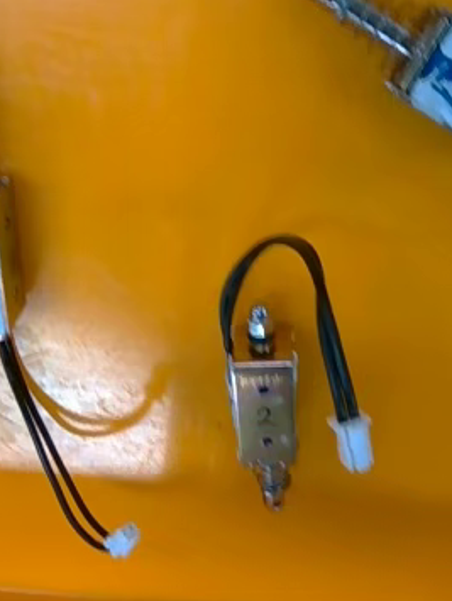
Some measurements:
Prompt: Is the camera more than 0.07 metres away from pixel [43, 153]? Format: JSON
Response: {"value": true}

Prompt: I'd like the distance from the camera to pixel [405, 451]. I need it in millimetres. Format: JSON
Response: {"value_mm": 168}

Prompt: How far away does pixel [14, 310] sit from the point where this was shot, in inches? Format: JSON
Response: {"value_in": 5.5}

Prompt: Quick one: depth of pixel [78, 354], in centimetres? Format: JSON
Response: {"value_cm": 15.7}

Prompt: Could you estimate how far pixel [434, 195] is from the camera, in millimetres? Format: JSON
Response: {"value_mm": 134}

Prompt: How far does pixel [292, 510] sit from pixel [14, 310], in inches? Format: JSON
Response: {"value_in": 3.6}

